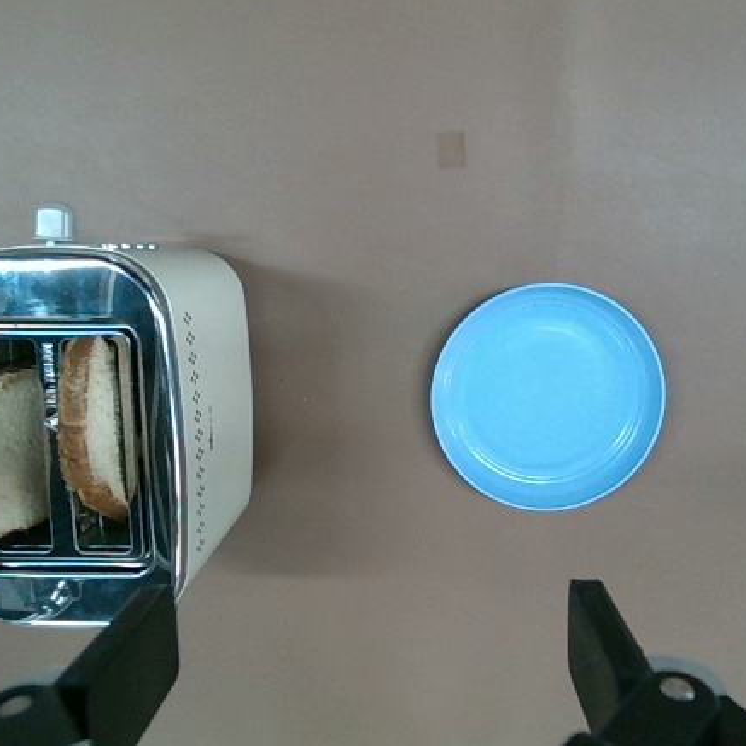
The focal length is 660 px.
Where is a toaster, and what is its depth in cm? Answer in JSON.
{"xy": [168, 304], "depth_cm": 40.8}
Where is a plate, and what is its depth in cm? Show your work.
Location: (547, 381)
Endpoints: (431, 396), (664, 396)
Apparent size = 664 − 431 = 233 px
Actual size ≈ 20.0 cm
Depth = focal length × actual size / apparent size = 660 × 20.0 / 233 = 56.7 cm
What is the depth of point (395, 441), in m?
0.59
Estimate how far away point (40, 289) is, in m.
0.40
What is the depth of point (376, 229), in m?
0.57
